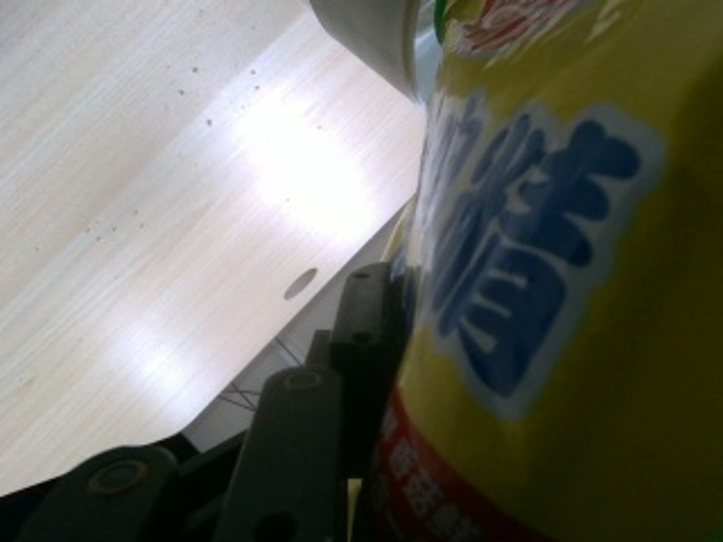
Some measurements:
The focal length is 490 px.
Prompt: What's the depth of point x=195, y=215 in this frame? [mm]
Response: 268 mm

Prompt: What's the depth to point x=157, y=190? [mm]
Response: 237 mm

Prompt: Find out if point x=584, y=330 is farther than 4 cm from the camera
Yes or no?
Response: yes

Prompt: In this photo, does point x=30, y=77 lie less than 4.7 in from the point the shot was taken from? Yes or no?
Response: no

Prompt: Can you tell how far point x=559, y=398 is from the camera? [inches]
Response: 2 in

